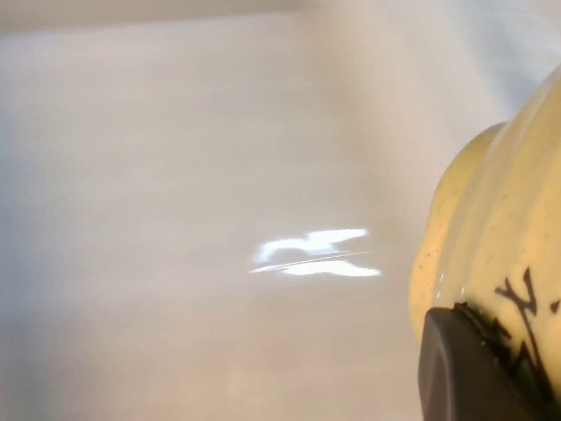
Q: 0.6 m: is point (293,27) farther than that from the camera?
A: No
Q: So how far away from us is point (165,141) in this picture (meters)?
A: 0.416 m
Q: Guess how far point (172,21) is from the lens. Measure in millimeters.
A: 448 mm
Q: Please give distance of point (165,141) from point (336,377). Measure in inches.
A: 8.7 in
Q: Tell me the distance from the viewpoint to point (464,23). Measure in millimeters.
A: 452 mm
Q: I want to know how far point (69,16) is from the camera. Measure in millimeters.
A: 419 mm
